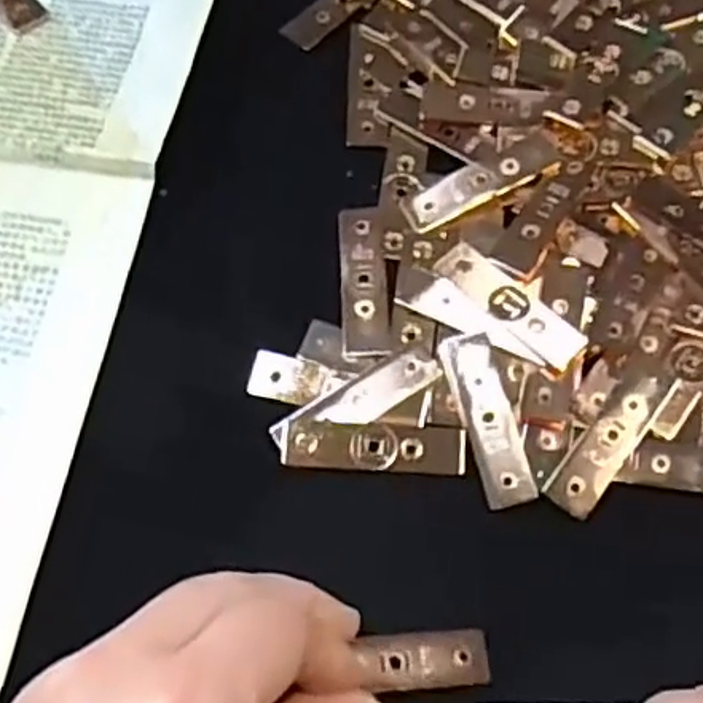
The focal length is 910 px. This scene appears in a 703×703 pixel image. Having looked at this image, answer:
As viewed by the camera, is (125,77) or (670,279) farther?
(125,77)

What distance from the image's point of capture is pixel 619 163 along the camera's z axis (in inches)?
13.26

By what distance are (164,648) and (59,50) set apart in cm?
25.8

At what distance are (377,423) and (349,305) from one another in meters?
0.045

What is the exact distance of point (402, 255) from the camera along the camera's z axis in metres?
0.329

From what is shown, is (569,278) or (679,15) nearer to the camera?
(569,278)

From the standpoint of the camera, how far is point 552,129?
34.5 cm

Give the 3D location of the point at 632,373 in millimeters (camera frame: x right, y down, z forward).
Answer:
(95, 8, 305)

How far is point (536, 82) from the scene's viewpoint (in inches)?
13.93

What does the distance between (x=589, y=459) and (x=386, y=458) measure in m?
0.066

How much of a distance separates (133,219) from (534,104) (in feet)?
0.514

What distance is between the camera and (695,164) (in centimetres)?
33.5

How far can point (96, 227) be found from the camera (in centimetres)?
33.2

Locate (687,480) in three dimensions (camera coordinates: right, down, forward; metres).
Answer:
(0.110, 0.042, 0.292)

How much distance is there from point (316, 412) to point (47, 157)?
0.139 meters

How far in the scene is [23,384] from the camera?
30.9 centimetres

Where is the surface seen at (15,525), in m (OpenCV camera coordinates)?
(-0.104, 0.054, 0.286)

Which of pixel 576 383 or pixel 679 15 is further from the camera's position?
pixel 679 15

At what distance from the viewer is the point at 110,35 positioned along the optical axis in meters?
0.367

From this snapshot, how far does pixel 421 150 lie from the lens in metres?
0.349

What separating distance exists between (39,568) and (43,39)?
210 mm
